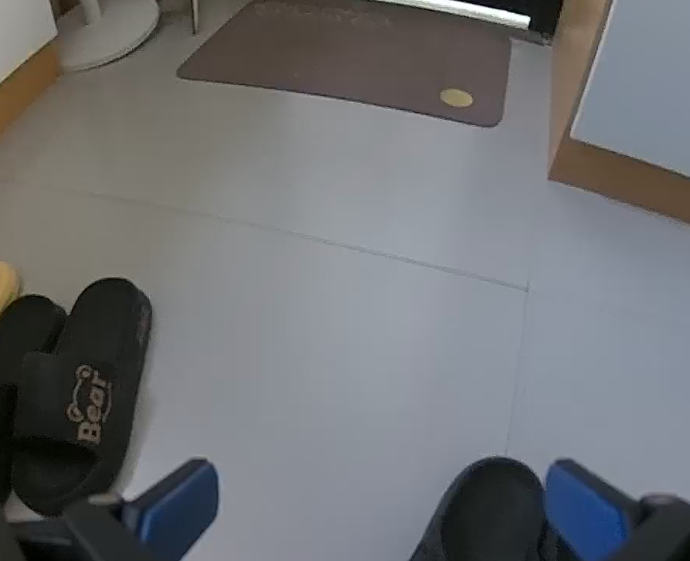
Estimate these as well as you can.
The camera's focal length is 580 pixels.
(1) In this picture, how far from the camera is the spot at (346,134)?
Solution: The spot at (346,134) lies at roughly 85.0 centimeters from the camera.
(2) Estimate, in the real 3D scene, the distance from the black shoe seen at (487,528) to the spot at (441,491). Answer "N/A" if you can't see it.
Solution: A straight line from the black shoe seen at (487,528) to the spot at (441,491) would be 6.6 centimeters long.
